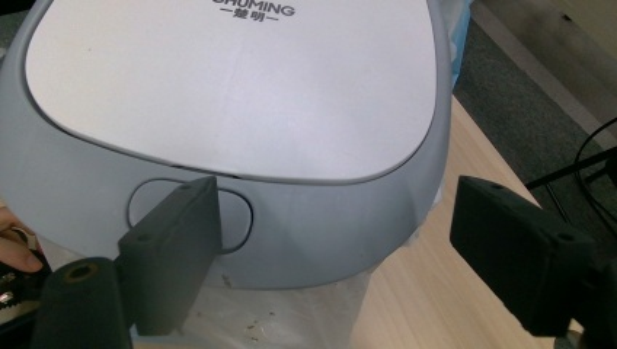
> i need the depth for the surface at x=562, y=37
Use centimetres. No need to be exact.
150 cm
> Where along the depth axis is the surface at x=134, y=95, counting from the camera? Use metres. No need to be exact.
0.12 m
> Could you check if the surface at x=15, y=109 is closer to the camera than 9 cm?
No
